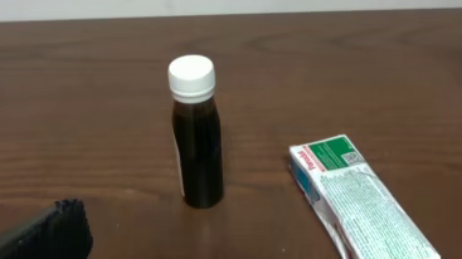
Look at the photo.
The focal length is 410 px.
From the wrist cam's point of view, where is the box at (389, 255) relative to the gripper's aim, horizontally and vertically?
right 2.7 inches; down 5.2 inches
Would you say the small dark bottle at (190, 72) is less than 3 inches from the gripper's fingertips?
no
How far ahead of the fingertips is the box at (389, 255), measured along the gripper's pointing direction?
roughly 3.9 inches
